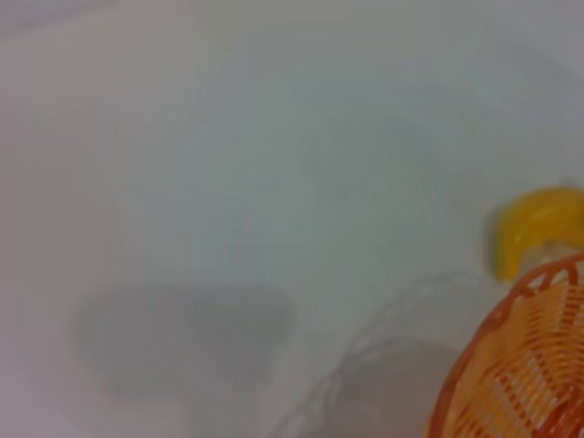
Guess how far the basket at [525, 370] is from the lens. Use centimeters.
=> 28.2
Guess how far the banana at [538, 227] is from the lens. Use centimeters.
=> 35.5
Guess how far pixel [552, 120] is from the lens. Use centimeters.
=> 47.4
